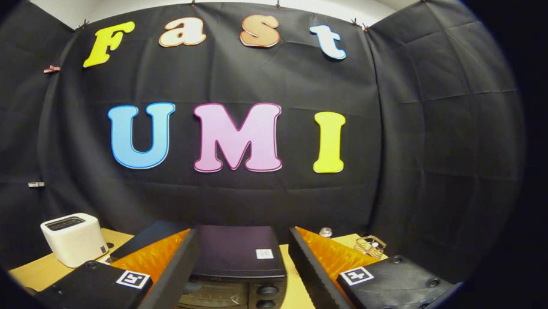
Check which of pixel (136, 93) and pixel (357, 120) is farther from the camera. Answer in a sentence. Pixel (357, 120) is farther.
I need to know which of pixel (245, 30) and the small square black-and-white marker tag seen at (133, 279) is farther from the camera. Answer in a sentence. Pixel (245, 30) is further.
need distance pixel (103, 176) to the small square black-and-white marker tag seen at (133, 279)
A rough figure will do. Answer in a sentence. It's about 0.87 m.
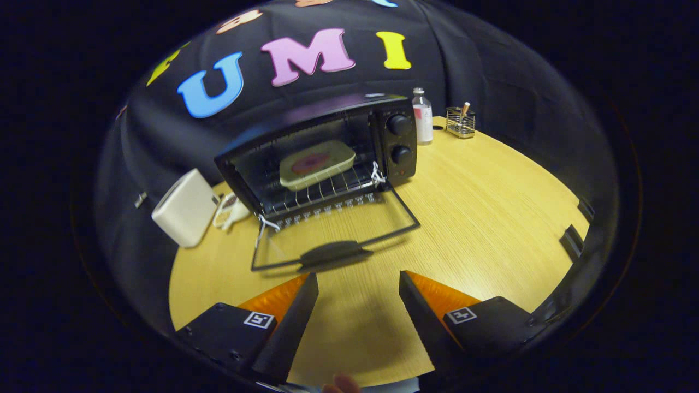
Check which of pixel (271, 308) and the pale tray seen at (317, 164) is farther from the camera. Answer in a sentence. The pale tray seen at (317, 164) is farther.
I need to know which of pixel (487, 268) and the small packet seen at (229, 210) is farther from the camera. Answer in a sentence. The small packet seen at (229, 210) is further.
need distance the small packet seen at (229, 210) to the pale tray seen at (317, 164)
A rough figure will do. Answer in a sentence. It's about 0.31 m.
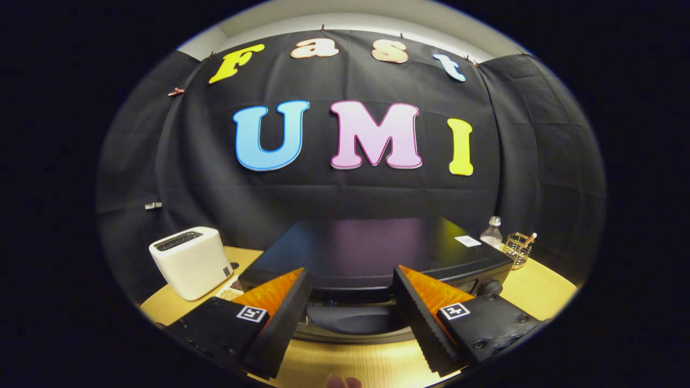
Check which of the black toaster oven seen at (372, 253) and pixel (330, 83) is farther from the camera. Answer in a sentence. Pixel (330, 83) is farther.
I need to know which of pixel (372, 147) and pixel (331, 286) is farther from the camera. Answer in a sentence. Pixel (372, 147) is further.
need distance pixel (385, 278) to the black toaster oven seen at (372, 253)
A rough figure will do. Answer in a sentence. It's about 0.06 m.
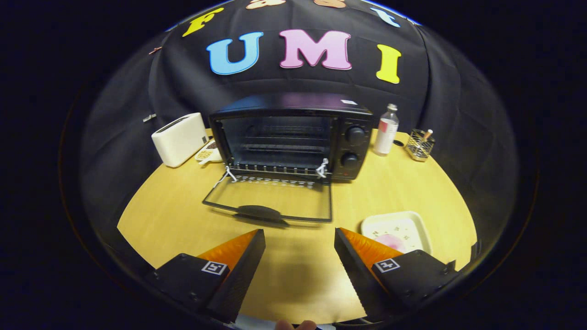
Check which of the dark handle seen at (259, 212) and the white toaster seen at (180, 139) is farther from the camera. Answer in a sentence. The white toaster is farther.
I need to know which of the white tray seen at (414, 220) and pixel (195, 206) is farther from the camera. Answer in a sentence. Pixel (195, 206) is further.
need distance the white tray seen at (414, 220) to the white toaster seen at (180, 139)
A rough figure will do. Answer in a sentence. It's about 0.76 m.
